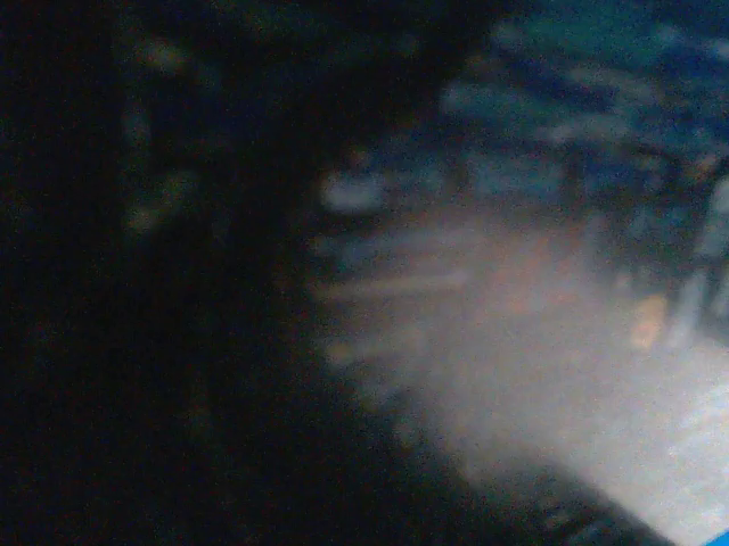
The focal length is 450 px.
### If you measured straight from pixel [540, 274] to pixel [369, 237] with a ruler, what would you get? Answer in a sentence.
The distance of pixel [540, 274] from pixel [369, 237] is about 14 mm.

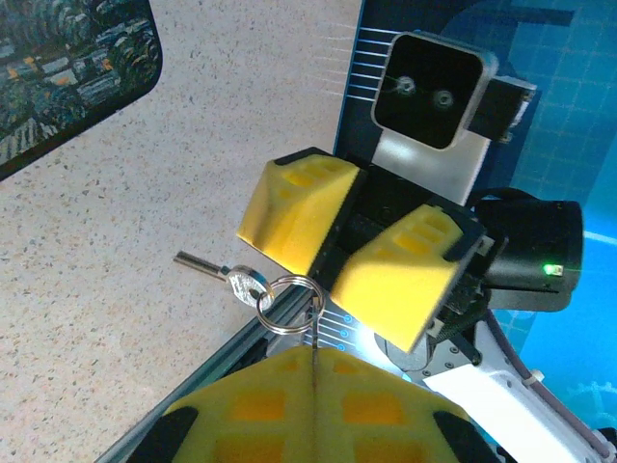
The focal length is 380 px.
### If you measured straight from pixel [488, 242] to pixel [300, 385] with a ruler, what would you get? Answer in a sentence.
The distance of pixel [488, 242] from pixel [300, 385] is about 138 mm.

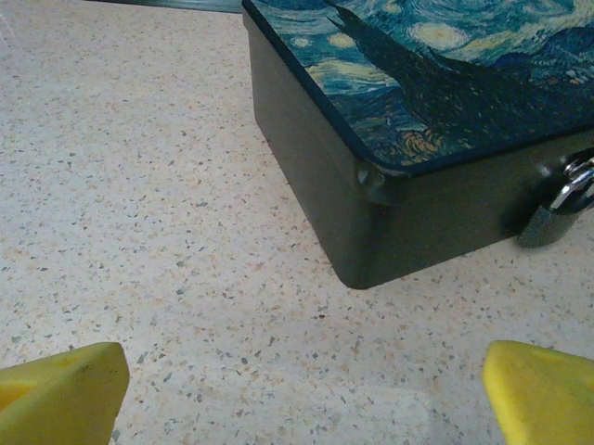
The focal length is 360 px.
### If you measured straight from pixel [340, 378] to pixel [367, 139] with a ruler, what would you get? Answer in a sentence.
The distance of pixel [340, 378] from pixel [367, 139] is about 106 mm.

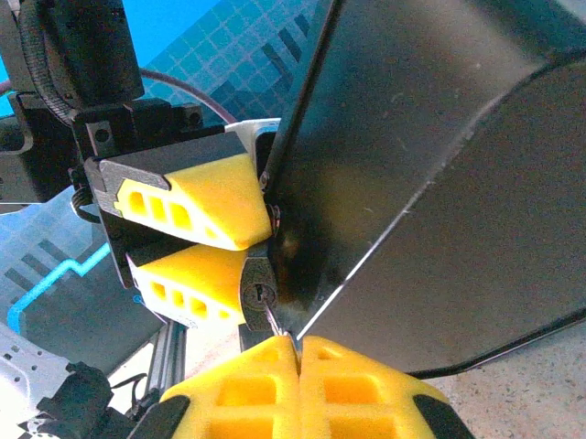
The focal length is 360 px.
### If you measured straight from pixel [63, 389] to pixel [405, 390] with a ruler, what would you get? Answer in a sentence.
The distance of pixel [63, 389] from pixel [405, 390] is about 490 mm.

